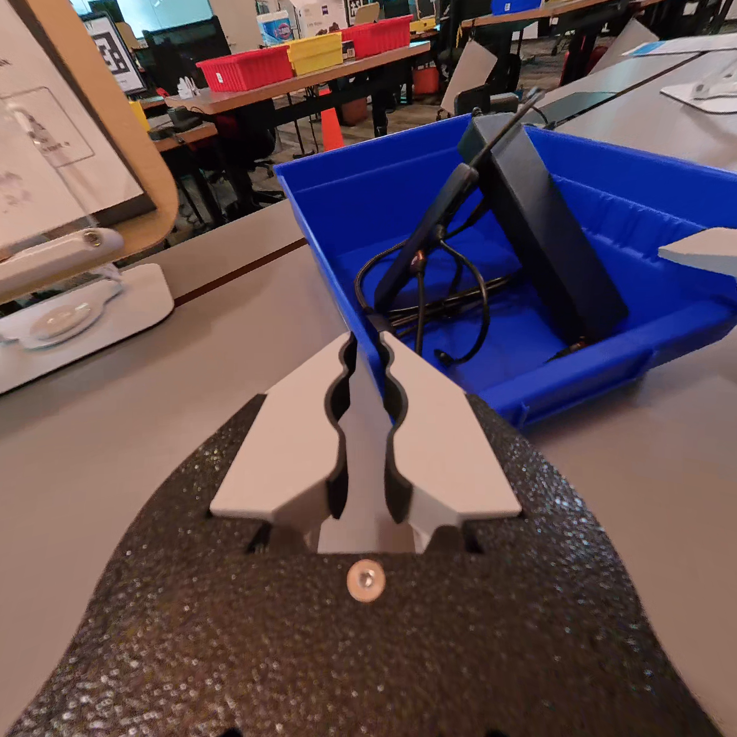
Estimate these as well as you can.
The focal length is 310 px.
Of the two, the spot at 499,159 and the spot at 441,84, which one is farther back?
the spot at 441,84
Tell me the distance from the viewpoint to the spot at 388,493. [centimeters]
8.0 centimetres
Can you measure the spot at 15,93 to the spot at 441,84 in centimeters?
562.7 centimetres
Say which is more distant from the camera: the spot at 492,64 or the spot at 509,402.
the spot at 492,64
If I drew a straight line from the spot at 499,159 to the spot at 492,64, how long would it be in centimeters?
330.6 centimetres
